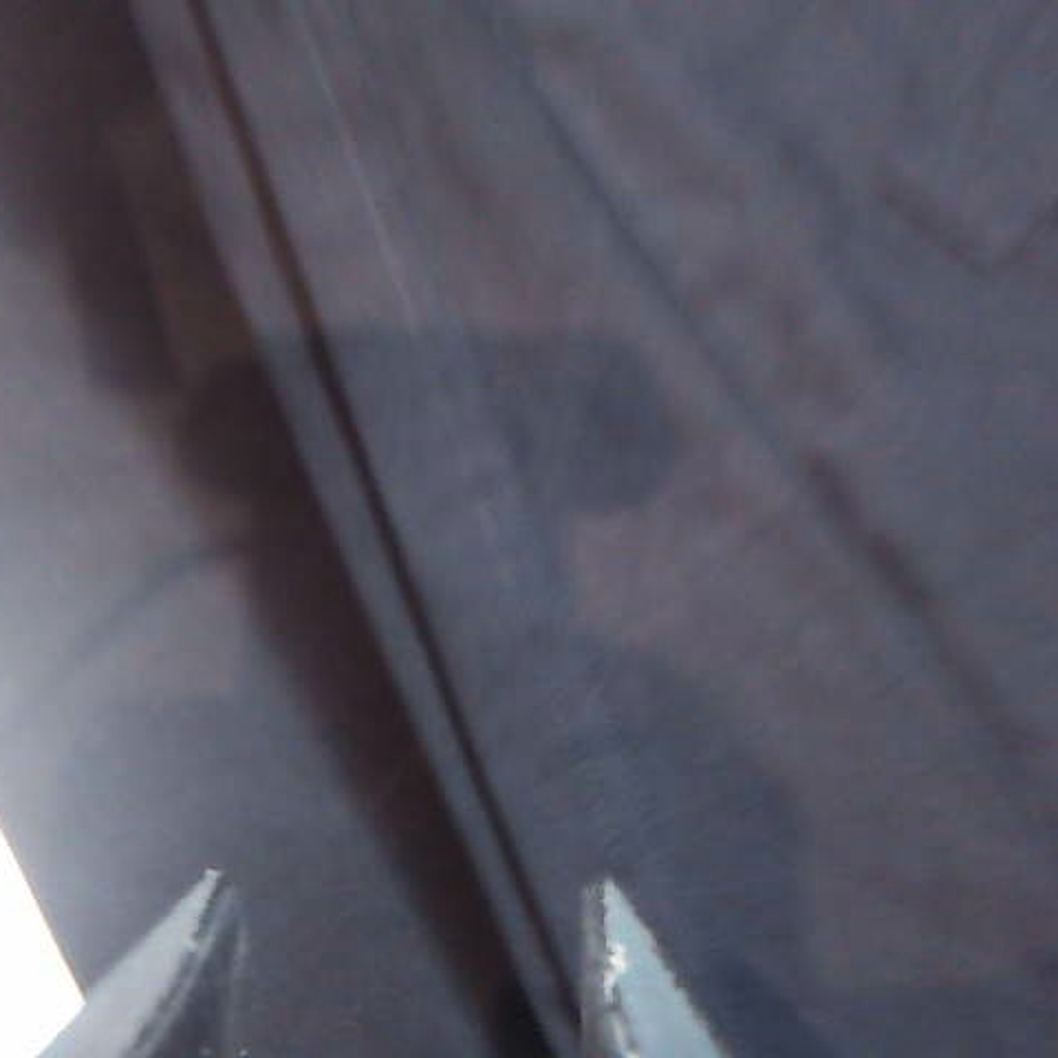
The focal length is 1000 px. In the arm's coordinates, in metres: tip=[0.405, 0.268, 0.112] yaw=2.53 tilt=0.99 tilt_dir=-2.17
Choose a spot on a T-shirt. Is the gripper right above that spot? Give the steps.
T-shirt: at (785, 554)
Where the gripper would land: (468, 947)
Error right in the image ≈ 0.057 m
Error up in the image ≈ 0.068 m
Image right, in the arm's axes = (cos(yaw), sin(yaw)) = (cos(2.53), sin(2.53)) = (-0.819, 0.574)
Image up, in the arm's axes = (-sin(yaw), cos(yaw)) = (-0.574, -0.819)
Move = error right × image right + error up × image up = 0.057 × (-0.819, 0.574) + 0.068 × (-0.574, -0.819) = (-0.086, -0.023) m
Goal = tip + move = (0.405, 0.268) + (-0.086, -0.023) = (0.319, 0.245) m
Length of the move = √((-0.086)² + (-0.023)²) = 0.089 m
Lined up (within 0.02 m)? 0.089 ≥ 0.02, so no
